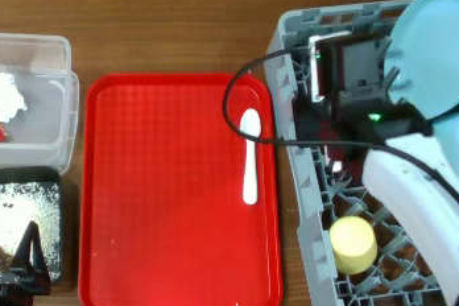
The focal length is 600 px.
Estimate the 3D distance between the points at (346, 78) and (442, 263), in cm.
22.4
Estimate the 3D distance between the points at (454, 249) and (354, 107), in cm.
21.0
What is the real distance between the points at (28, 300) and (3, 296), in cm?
4.5
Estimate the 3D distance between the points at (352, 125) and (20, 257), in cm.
38.6
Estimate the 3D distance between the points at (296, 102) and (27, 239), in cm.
37.0
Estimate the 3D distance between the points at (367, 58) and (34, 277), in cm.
43.1
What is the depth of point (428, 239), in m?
0.503
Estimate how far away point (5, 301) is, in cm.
69.7
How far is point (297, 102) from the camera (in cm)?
75.2
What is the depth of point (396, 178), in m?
0.535
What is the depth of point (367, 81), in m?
0.620
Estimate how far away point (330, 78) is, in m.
0.641
